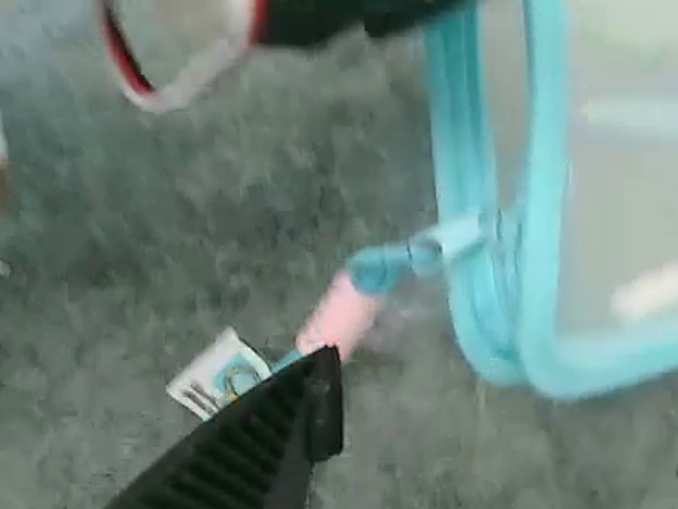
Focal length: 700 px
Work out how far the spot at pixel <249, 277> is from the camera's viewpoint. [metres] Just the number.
0.233
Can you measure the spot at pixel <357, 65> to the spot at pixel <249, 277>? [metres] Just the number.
0.084
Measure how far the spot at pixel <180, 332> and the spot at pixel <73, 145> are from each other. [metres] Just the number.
0.068
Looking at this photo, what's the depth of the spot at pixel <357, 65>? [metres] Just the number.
0.249
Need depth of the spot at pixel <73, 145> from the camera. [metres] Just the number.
0.230
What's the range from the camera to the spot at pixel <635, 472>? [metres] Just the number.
0.247
